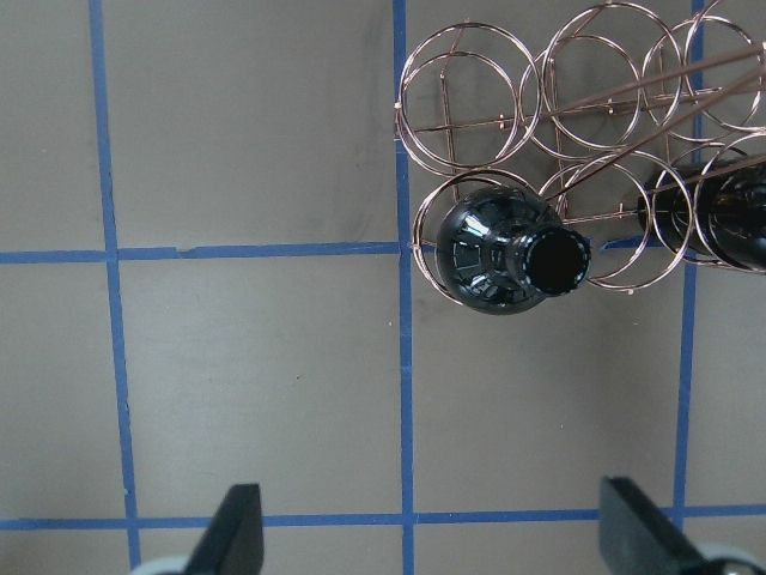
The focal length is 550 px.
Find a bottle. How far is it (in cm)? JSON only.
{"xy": [506, 252], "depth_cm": 23.9}
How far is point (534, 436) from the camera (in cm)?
47.8
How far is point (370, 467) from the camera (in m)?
0.48
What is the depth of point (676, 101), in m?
0.36
